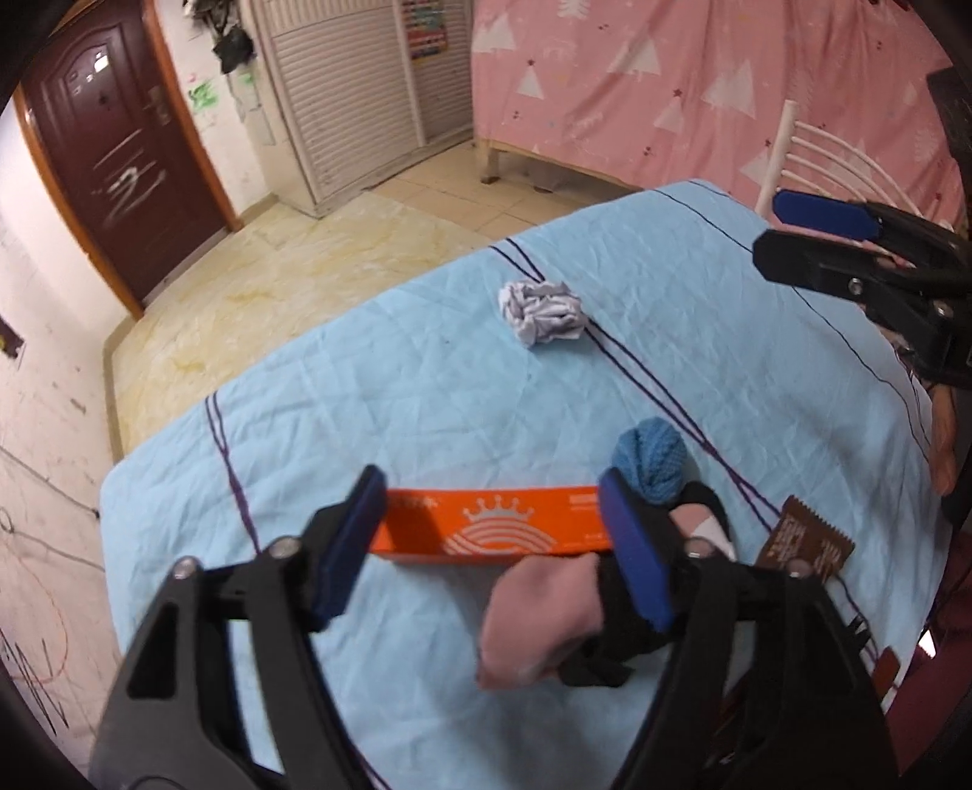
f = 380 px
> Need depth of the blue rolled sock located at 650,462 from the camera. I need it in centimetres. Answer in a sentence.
Looking through the camera, the blue rolled sock located at 650,462 is about 12.2 cm away.
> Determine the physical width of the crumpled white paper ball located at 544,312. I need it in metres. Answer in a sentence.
To fit around the crumpled white paper ball located at 544,312, the fingers should spread 0.038 m.
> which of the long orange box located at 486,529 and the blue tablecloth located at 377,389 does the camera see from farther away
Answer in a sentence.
Seen from the camera, of the long orange box located at 486,529 and the blue tablecloth located at 377,389 the further one is the blue tablecloth.
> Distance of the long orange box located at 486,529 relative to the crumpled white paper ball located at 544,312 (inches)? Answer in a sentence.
The actual distance between the crumpled white paper ball located at 544,312 and the long orange box located at 486,529 is close to 4.0 in.
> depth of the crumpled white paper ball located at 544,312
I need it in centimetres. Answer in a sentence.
The z-distance from the camera to the crumpled white paper ball located at 544,312 is 17.2 cm.
